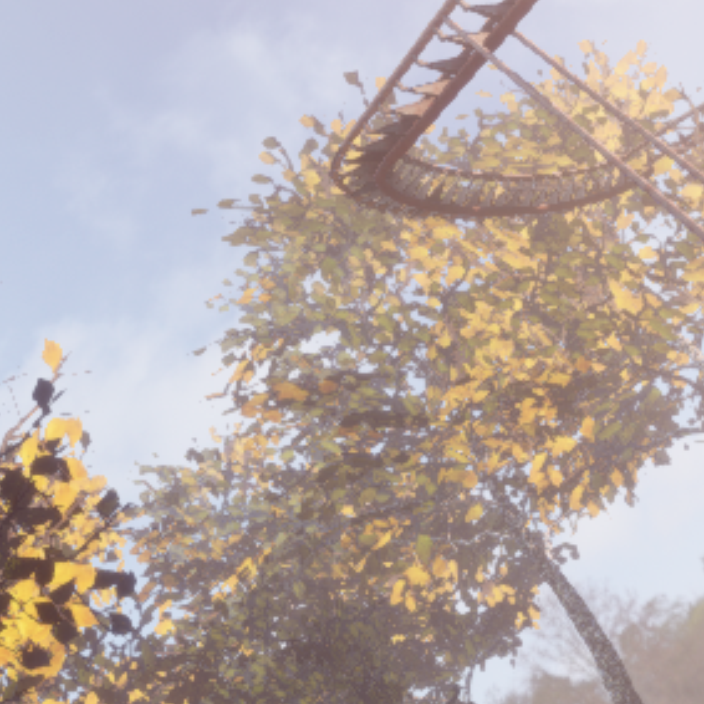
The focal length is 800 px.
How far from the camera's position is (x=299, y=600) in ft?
177

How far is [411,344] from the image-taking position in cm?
3954

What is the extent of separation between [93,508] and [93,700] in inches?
467

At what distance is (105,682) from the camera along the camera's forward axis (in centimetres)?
4151

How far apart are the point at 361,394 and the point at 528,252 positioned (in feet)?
36.7

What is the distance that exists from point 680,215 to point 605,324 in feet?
76.8

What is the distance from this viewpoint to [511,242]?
38178 mm

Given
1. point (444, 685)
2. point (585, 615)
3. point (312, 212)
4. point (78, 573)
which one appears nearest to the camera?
point (78, 573)

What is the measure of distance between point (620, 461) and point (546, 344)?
996 centimetres

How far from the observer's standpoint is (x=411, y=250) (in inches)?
1658

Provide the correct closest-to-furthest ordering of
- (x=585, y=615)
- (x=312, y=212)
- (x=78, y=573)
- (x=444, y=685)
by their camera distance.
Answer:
(x=78, y=573) < (x=585, y=615) < (x=312, y=212) < (x=444, y=685)

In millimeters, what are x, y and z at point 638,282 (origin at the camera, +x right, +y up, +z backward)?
(13225, 3550, -37248)

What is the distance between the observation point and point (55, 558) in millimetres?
23777

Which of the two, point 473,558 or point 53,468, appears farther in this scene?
point 473,558

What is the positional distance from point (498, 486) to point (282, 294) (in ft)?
53.2

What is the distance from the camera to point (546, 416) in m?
41.6

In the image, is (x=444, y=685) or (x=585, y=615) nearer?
(x=585, y=615)

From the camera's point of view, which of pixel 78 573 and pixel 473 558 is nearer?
pixel 78 573

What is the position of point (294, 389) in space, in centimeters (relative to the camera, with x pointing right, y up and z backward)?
(-274, -140, -3848)

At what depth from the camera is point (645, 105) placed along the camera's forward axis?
148ft

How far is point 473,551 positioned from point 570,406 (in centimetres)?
1999

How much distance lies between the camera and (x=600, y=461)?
45314 millimetres

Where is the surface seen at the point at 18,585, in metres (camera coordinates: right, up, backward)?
(-8.93, -5.97, -22.40)
